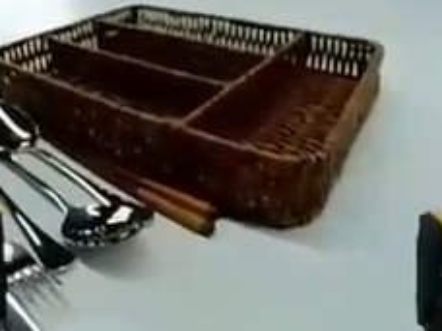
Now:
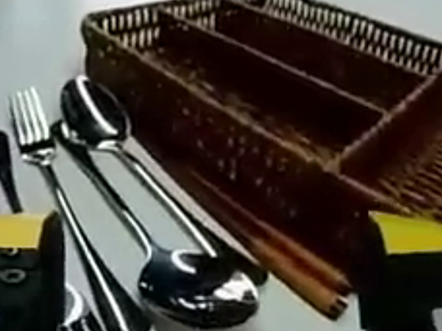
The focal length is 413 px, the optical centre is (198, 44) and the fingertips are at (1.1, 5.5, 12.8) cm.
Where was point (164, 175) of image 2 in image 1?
[69, 160]
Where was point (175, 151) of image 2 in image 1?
[75, 142]
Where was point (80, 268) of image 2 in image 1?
[17, 229]
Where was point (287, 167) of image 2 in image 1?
[152, 133]
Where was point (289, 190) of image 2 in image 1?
[160, 152]
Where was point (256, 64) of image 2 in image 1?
[130, 68]
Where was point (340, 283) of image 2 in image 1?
[208, 210]
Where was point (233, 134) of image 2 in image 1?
[113, 119]
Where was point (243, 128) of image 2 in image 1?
[118, 112]
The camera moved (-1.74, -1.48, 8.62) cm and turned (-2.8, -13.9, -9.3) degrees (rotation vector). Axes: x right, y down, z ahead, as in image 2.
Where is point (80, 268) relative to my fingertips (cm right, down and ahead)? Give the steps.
Match in image 1: (17, 229)
Lens distortion: large, but it has little effect on this depth
Without the rotation = (17, 229) rotated by (2.8, 13.9, 9.3) degrees = (106, 171)
Parallax in y = 171 − 268 = -97 px
Pixels from centre = 171 − 44 = 127 px
Depth = (focal length × move down − pixels from centre × move ahead) / parallax = (413 × (-1.48) − 127 × 8.62) / (-97) = (-611.24 − 1094.74) / (-97) = -1705.98 / (-97) = 17.6 cm
Right of the camera ≈ -5.8 cm
Down from the camera ≈ 11.2 cm
Offset = (right, down, depth) − fingertips = (-5.8, 11.2, 17.6) − (1.1, 5.5, 12.8) = (-6.9, 5.7, 4.8) cm
If I closed now, would that point be between the fingertips? no
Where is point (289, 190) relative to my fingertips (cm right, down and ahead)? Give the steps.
Match in image 1: (160, 152)
Lens distortion: too large to triangulate
Estimated depth ≈ 19.7 cm
Right of the camera ≈ 4.6 cm
Down from the camera ≈ 7.5 cm
Offset = (right, down, depth) − fingertips = (4.6, 7.5, 19.7) − (1.1, 5.5, 12.8) = (3.5, 2.0, 6.9) cm
If I closed now, would that point be between the fingertips? no
